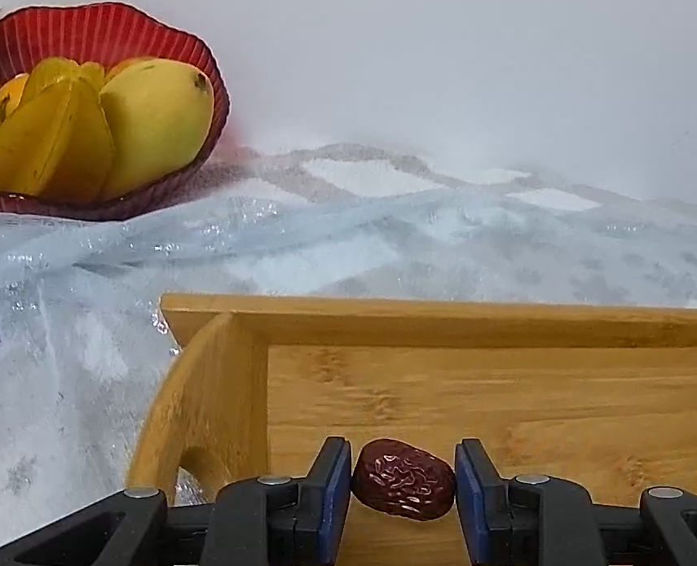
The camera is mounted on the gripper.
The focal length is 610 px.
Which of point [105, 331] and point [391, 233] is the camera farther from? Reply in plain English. Probably point [391, 233].
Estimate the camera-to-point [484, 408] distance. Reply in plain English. I'd estimate 8.8 inches.
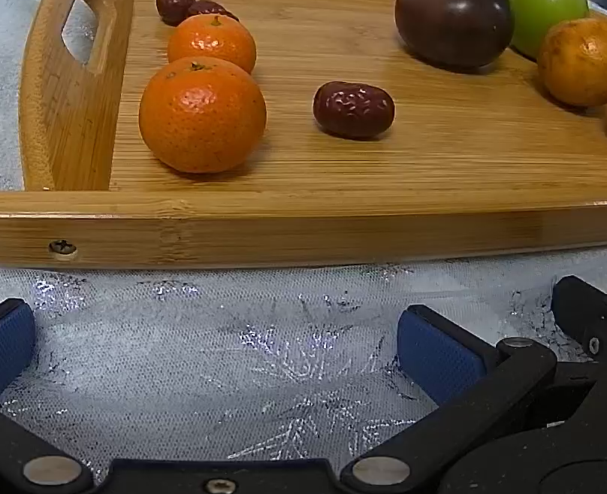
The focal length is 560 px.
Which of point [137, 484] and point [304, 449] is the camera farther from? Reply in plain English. Probably point [304, 449].
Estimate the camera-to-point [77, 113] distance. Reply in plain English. I'd estimate 7.0 inches.
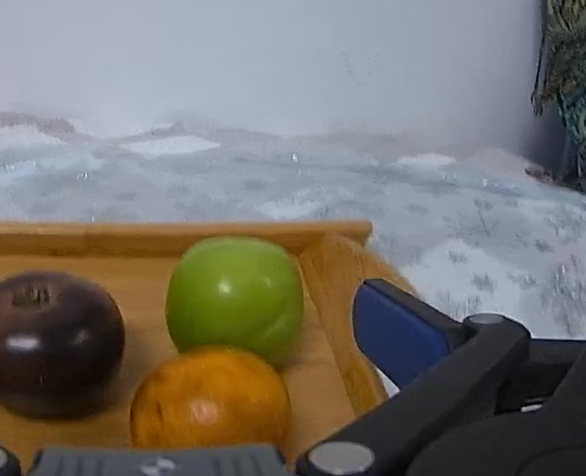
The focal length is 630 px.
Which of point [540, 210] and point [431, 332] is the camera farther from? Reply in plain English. Probably point [540, 210].
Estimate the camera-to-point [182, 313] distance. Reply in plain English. I'd estimate 9.8 inches.
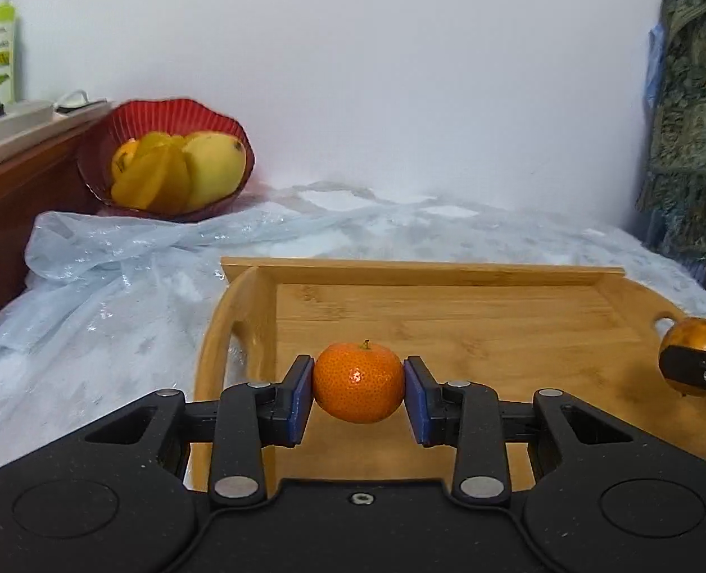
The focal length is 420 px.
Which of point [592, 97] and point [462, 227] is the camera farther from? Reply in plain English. Probably point [592, 97].
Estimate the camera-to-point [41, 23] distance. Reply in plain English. I'd estimate 17.0 inches.
